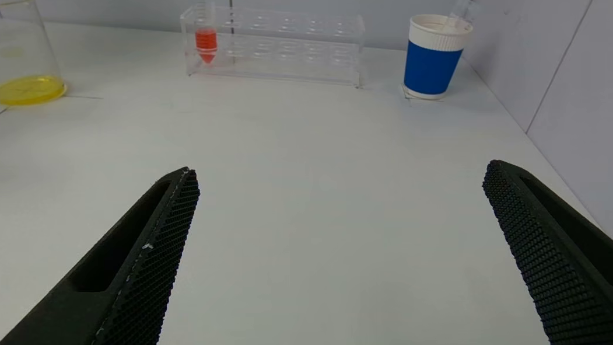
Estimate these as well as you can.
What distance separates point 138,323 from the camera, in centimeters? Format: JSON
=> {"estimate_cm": 8.0}
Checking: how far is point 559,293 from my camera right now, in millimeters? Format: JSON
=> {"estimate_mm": 84}
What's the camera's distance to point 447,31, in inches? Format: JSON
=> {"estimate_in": 17.9}
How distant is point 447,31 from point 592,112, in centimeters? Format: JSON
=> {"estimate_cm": 18.3}
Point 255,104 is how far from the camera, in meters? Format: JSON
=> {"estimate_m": 0.467}
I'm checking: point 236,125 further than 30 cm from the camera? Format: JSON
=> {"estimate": true}
